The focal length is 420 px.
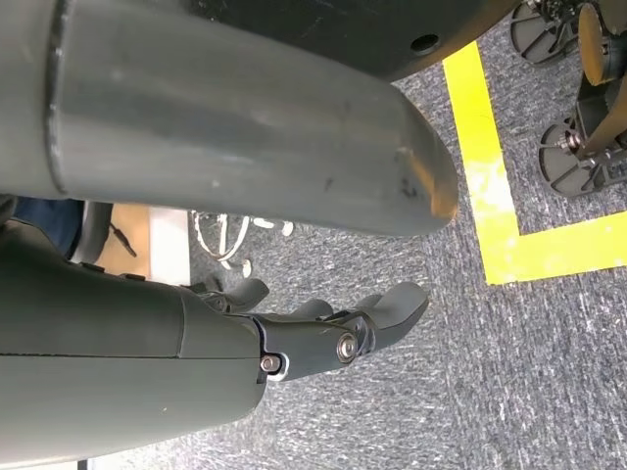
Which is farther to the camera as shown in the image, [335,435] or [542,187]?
[335,435]

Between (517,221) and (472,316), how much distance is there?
7.52 inches

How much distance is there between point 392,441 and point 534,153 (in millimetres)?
656

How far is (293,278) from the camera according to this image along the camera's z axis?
47.21 inches

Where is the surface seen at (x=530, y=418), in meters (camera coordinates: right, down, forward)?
(0.360, 0.305, 0.697)

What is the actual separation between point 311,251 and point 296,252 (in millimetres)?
66

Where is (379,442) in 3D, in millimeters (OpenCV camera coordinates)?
(149, 469, 945)

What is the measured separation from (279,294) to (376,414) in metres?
0.449

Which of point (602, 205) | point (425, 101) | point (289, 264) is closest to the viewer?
point (602, 205)

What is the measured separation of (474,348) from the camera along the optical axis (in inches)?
30.55

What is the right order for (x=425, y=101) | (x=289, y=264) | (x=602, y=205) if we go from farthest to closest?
(x=289, y=264), (x=425, y=101), (x=602, y=205)

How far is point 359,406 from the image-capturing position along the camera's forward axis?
0.996 meters

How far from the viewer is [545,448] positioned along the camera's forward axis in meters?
0.679

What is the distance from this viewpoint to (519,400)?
71.1 cm

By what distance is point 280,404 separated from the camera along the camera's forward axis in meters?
1.244

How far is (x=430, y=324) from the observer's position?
33.37 inches

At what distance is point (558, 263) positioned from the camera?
66.8cm

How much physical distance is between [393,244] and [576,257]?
361 mm

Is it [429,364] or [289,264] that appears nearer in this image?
[429,364]

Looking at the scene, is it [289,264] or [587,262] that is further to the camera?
[289,264]

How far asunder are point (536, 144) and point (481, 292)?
26.9cm

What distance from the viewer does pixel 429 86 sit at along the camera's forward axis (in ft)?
2.805

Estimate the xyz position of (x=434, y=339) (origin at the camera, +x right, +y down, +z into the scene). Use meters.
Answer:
(0.241, 0.208, 0.842)
